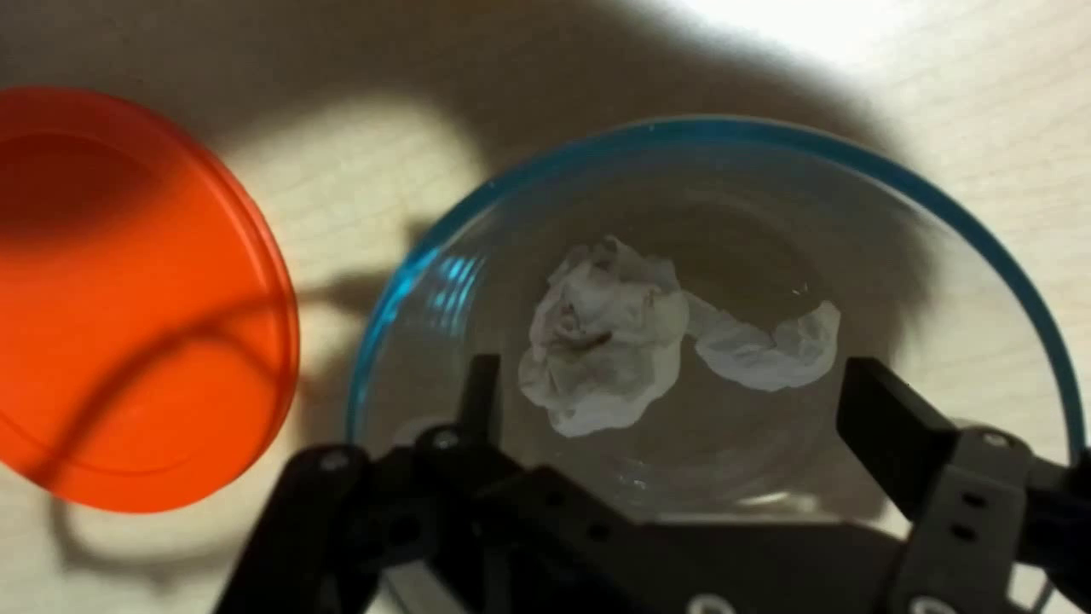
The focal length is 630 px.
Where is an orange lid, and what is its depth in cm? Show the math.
Pixel: (149, 325)
Endpoints: (149, 112), (149, 511)
Apparent span = 511 − 112 = 399 px
Physical span ≈ 14.8 cm
Distance = focal length × physical span / apparent span = 630 × 14.8 / 399 = 23.4 cm
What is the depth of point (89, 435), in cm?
23.9
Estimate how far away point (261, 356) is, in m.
0.217
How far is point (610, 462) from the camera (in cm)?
21.5
